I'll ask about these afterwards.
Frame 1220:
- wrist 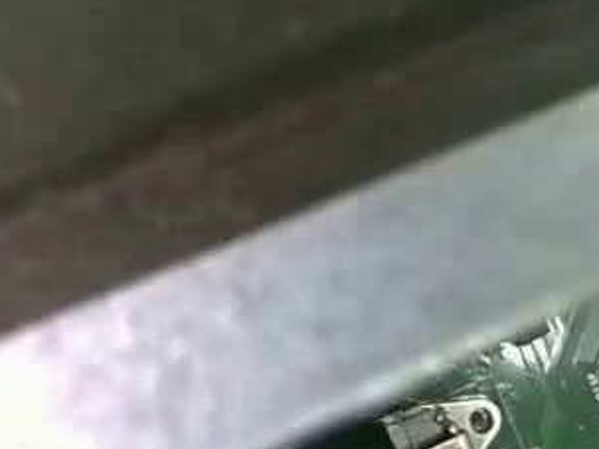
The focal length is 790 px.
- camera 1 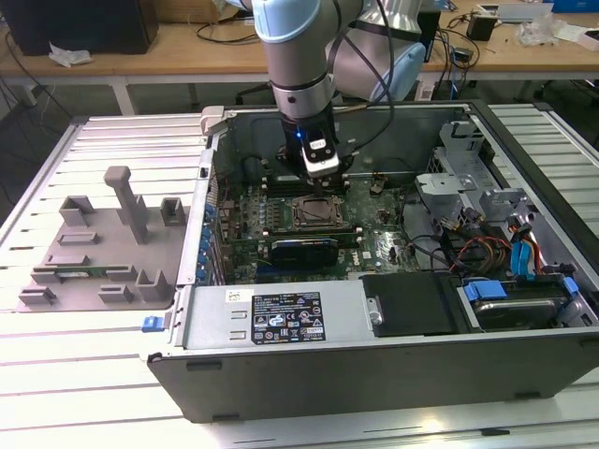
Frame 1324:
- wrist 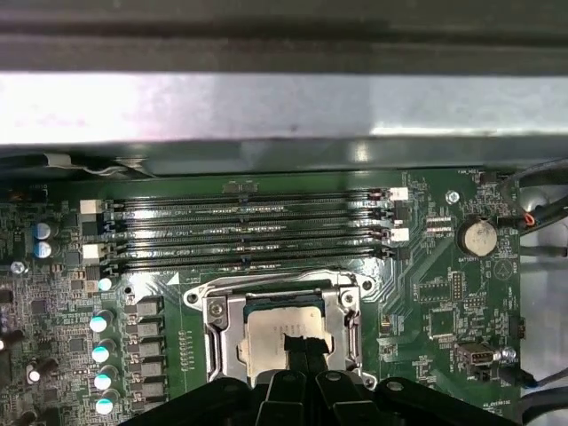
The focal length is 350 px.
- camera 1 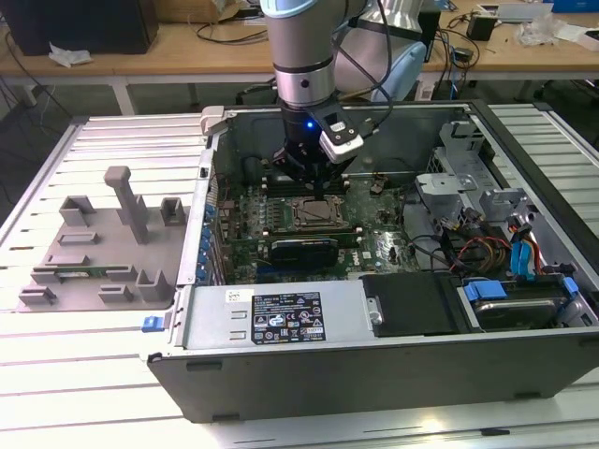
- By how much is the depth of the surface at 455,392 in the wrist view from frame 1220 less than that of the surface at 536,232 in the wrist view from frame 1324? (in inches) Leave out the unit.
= 1.8
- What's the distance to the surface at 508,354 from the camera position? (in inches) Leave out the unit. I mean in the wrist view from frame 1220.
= 7.3
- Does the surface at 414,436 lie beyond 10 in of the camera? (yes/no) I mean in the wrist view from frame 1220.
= No.
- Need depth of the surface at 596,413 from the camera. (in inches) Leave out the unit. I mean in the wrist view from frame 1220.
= 7.4
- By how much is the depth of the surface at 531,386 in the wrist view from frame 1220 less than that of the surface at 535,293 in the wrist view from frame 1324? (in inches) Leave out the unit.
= 1.6
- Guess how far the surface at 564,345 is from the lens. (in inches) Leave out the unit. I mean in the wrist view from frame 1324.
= 9.1
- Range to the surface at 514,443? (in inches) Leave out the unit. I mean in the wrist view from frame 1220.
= 7.3
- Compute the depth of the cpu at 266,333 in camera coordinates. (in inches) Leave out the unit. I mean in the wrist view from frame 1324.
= 7.2
